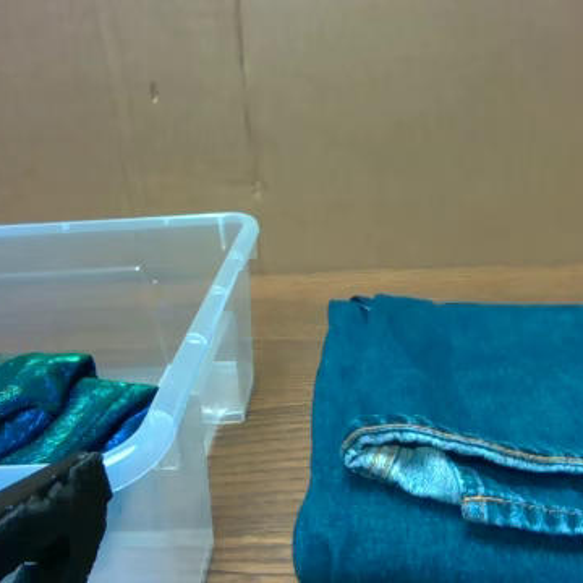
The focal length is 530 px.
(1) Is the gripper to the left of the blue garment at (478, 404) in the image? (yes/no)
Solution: Yes
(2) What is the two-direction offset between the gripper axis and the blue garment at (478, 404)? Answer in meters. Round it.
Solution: 0.08 to the right, 0.13 down
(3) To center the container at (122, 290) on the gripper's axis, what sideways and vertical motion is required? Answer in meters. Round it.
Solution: 0.19 to the left, 0.11 down
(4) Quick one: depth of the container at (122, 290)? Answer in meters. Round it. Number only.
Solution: 0.43
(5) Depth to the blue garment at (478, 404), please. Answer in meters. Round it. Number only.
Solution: 0.33
